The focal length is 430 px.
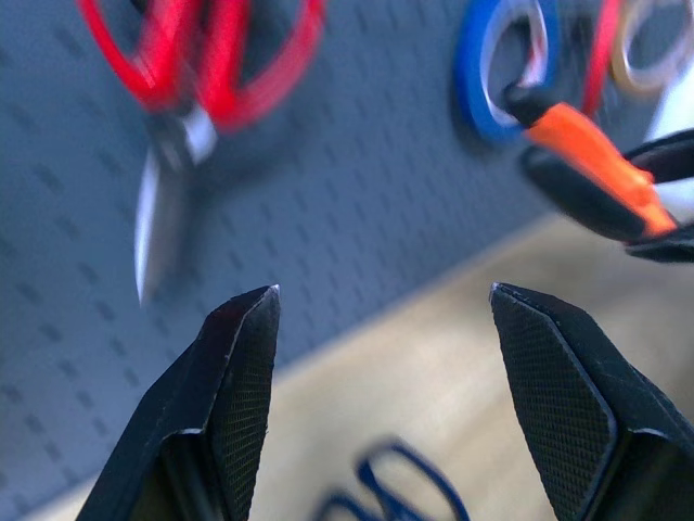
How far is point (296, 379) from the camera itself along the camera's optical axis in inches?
12.69

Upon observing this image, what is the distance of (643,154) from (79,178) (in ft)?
0.931

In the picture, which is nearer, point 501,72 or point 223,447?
point 223,447

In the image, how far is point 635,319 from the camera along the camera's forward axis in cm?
36.7

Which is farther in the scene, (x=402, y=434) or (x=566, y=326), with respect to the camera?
(x=402, y=434)

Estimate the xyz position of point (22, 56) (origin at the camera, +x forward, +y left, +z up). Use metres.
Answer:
(0.165, 0.127, 0.081)

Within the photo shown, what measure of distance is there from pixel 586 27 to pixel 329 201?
0.286 meters

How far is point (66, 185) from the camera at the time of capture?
19.5 centimetres

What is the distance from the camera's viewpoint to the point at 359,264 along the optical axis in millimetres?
357

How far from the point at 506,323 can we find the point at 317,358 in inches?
9.97

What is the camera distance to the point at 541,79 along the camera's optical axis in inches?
13.69

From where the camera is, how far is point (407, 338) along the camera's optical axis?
35.6 cm

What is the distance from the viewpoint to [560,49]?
36.6 centimetres

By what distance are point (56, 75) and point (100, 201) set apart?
2.27 inches

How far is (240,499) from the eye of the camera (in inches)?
2.80

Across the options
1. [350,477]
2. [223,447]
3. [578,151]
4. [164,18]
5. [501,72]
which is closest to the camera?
[223,447]

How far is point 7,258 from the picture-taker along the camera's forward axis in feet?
0.642

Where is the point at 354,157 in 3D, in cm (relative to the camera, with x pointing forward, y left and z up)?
(29.6, -0.5, 7.3)

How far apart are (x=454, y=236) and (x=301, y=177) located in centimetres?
20.4

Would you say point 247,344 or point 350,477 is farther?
point 350,477

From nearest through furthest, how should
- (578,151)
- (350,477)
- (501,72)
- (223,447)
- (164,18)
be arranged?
1. (223,447)
2. (164,18)
3. (578,151)
4. (350,477)
5. (501,72)

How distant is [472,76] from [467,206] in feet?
0.460

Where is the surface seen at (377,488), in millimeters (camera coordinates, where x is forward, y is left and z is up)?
(251, -18, -133)
